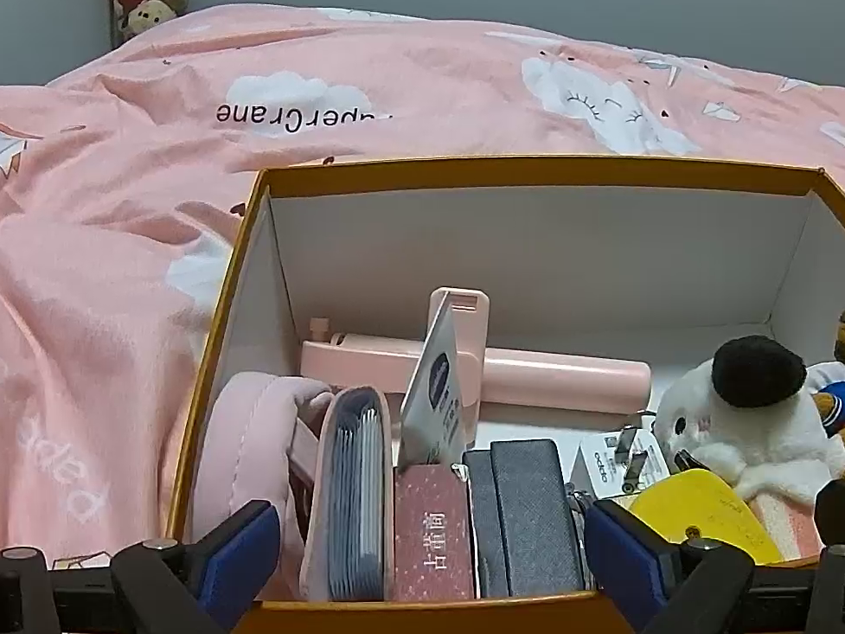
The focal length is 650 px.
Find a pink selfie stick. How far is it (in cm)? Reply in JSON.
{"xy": [561, 380], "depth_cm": 32.0}
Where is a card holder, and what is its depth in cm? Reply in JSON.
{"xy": [355, 492], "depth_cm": 18.0}
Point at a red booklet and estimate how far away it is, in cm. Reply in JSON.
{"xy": [433, 545], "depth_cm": 18.0}
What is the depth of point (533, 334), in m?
0.369
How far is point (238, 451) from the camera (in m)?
0.164
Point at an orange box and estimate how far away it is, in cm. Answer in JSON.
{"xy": [415, 631], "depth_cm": 15.0}
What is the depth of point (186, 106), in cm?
57.7
